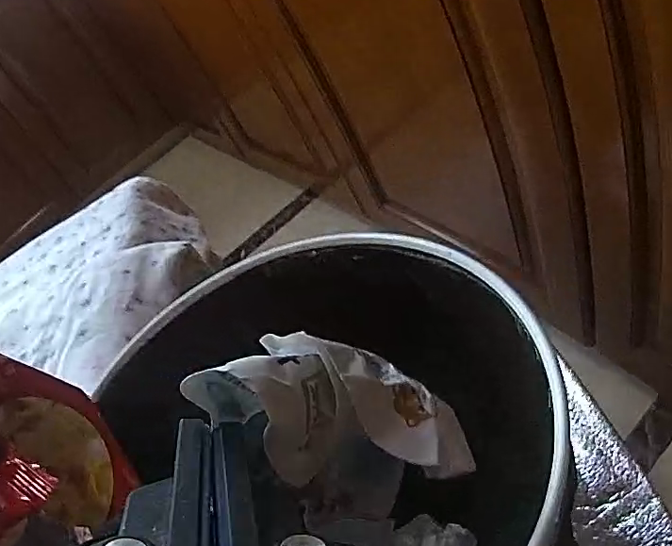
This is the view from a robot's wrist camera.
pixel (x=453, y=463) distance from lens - 145 mm
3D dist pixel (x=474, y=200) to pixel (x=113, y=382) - 510 mm
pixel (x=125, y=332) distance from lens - 328 mm
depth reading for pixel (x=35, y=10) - 1265 mm
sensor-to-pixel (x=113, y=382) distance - 245 mm
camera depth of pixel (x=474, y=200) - 662 mm
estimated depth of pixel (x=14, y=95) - 1324 mm
